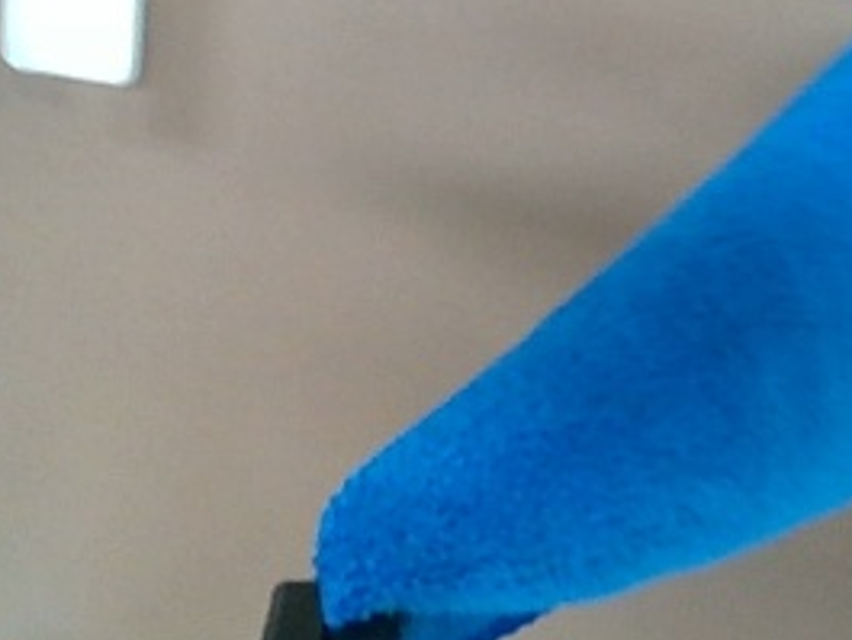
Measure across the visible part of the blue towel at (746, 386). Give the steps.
Physical size ≈ 5.1 cm
Endpoints: (628, 249), (846, 503)
Apparent size = √((846 − 628)² + (503 − 249)²) = 335 px
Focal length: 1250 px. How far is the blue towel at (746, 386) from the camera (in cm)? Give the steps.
Depth = focal length × physical size / apparent size = 1250 × 5.1 / 335 = 19.0 cm
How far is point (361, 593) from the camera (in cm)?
14.7
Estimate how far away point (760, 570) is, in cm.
56.1
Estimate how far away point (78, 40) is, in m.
0.755
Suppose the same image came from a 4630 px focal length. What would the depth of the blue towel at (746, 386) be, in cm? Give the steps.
Depth = focal length × physical size / apparent size = 4630 × 5.1 / 335 = 70.5 cm
